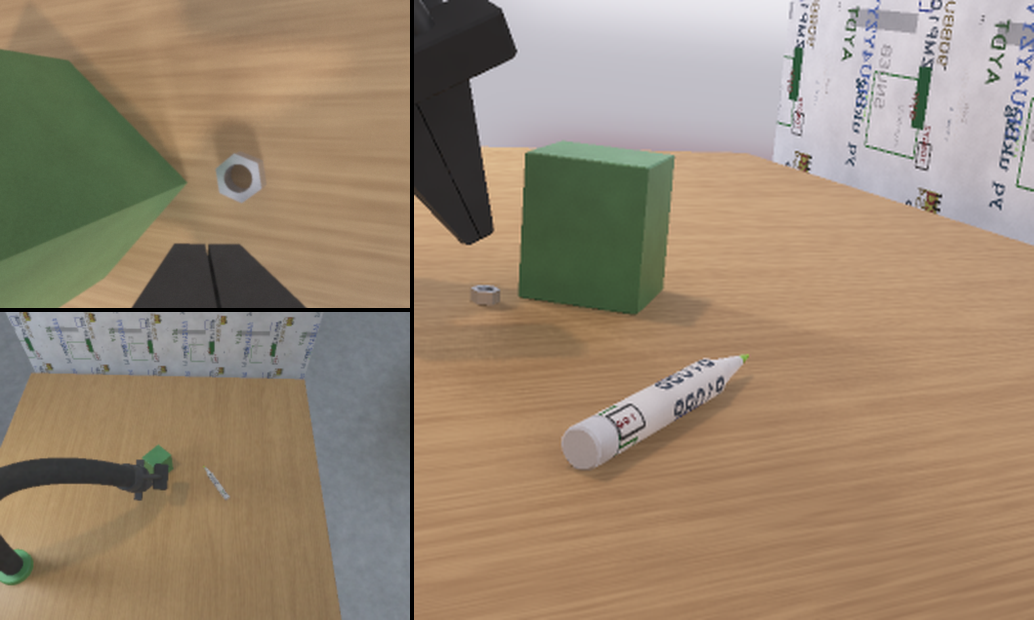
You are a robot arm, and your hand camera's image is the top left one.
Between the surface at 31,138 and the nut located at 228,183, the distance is 5.8 centimeters.
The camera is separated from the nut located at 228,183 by 11.4 centimeters.
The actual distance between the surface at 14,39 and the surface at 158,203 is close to 9.3 centimeters.
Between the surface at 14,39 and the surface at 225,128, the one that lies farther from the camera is the surface at 14,39.
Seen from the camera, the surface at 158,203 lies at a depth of 11.3 centimeters.
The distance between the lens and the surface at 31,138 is 8.5 centimeters.
